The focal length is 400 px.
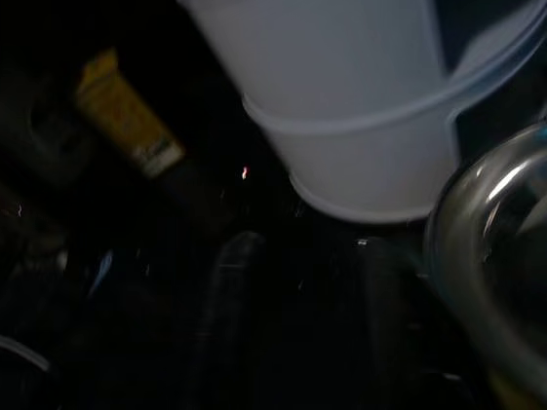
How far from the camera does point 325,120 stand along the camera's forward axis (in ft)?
0.90

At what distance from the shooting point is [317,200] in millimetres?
387

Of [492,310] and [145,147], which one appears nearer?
[492,310]

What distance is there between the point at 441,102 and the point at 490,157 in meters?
0.04

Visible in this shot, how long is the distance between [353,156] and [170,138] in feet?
1.07

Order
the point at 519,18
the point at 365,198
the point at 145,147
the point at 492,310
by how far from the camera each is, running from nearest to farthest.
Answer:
the point at 492,310 → the point at 519,18 → the point at 365,198 → the point at 145,147

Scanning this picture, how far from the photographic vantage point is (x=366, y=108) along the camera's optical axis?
0.825 feet

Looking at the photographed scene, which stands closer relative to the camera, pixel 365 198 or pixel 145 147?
pixel 365 198

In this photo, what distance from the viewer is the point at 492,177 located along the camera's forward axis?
0.23 metres

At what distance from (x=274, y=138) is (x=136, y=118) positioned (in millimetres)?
243

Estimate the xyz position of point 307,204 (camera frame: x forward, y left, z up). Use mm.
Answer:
(409, -35, 2)

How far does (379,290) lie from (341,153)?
227 mm

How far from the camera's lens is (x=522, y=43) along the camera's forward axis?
236mm

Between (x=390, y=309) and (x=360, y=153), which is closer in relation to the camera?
(x=390, y=309)

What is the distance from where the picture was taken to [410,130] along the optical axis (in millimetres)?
257

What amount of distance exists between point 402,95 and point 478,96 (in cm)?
5.0

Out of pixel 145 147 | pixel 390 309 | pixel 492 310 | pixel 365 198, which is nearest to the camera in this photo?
pixel 390 309

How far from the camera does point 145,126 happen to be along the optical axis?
0.51 m

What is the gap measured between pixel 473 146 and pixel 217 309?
0.25m

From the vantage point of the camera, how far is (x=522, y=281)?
194 mm

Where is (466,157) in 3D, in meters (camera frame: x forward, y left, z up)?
(0.272, -0.135, 0.034)

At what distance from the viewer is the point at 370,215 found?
0.34m

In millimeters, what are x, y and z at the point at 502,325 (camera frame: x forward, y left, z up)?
(185, -109, -57)
